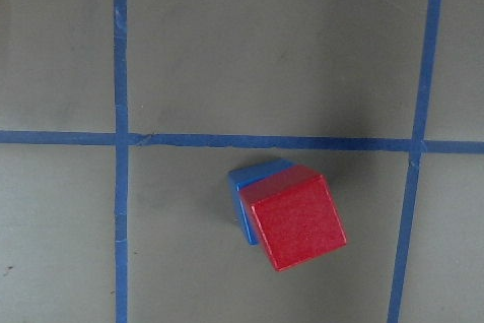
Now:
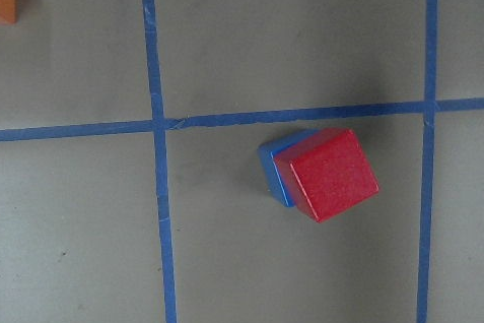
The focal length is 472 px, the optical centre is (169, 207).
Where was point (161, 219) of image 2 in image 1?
[118, 240]
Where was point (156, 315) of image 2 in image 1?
out of view
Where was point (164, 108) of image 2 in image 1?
[129, 121]
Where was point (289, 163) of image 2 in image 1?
[251, 205]
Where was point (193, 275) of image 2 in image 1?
[147, 302]
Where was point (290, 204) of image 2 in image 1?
[254, 242]
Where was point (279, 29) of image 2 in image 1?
[262, 48]
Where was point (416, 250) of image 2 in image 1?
[387, 295]
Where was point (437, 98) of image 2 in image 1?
[426, 137]
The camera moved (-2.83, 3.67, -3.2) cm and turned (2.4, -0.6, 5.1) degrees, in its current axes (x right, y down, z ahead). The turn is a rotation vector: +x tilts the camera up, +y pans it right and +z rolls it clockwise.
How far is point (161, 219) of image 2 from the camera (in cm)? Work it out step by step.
Same point in image 1: (118, 240)
Lens distortion: small
Without the rotation = (118, 240) rotated by (-2.4, 0.6, -5.1) degrees = (127, 264)
Disparity in y = 264 - 219 = 45 px
Pixels from centre = 264 - 207 = 57 px
Depth = (focal length * move down - pixels from centre * move ahead) / disparity = (472 * 3.67 - 57 * (-3.2)) / 45 = (1732.24 - (-182.4)) / 45 = 1914.64 / 45 = 42.5 cm
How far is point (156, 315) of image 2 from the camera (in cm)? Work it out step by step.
Same point in image 1: out of view, so can't triangulate
Estimated depth ≈ 44.3 cm
